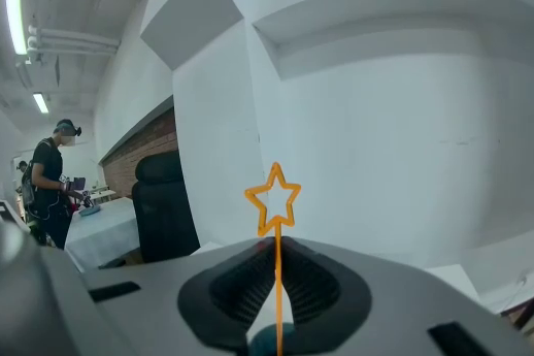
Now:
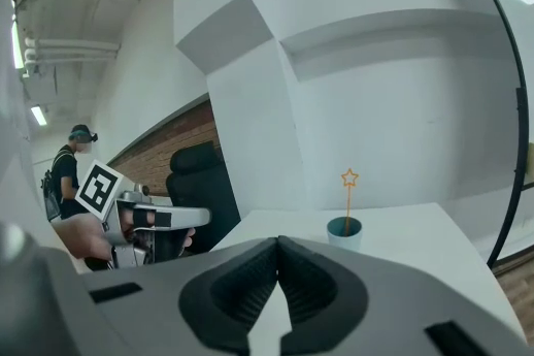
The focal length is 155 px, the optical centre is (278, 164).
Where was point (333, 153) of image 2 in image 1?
[320, 179]
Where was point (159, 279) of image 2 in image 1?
on the gripper
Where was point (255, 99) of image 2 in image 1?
[214, 99]
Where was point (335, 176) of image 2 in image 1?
[321, 211]
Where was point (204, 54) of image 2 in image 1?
[168, 45]
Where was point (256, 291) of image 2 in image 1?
on the gripper
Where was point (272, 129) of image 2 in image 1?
[231, 141]
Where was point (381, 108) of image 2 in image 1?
[393, 121]
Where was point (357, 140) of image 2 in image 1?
[355, 165]
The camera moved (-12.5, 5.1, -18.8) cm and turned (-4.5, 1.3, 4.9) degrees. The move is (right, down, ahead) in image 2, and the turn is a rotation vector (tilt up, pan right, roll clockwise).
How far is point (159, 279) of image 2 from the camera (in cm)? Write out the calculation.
Match in image 1: it moves with the camera, so can't triangulate
Estimated depth ≈ 4.2 cm
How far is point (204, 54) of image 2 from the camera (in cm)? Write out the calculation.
Match in image 1: (168, 45)
Lens distortion: too large to triangulate
Estimated depth ≈ 56.3 cm
